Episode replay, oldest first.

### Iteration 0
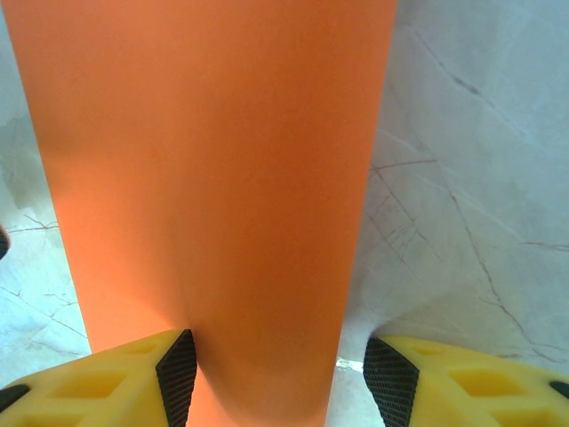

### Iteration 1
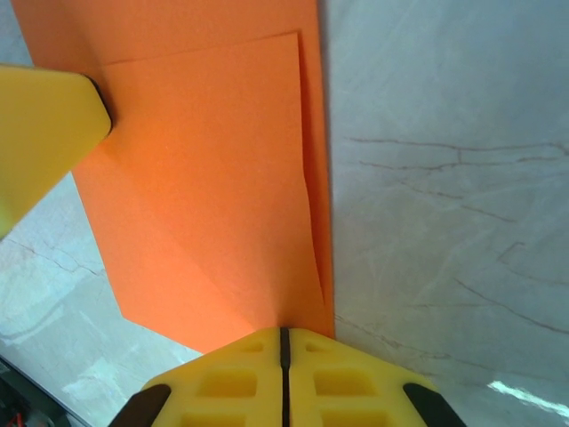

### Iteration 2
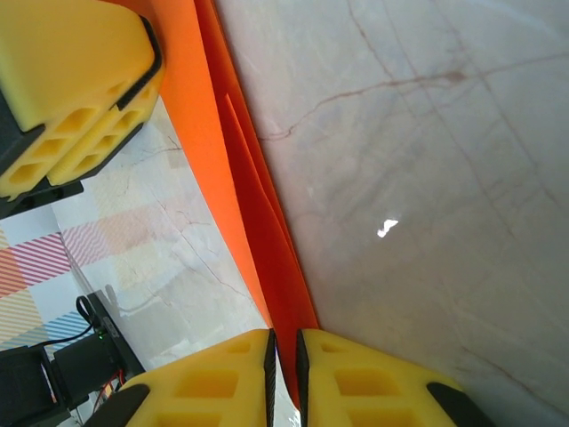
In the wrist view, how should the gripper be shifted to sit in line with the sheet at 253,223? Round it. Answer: Left by 1 centimeter, then up by 3 centimeters.
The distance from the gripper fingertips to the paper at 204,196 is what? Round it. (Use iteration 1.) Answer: 4 centimeters.
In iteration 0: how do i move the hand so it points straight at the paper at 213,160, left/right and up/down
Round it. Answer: Left by 2 centimeters, then up by 5 centimeters.
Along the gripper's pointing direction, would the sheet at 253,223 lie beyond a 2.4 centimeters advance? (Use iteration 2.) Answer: Nope.
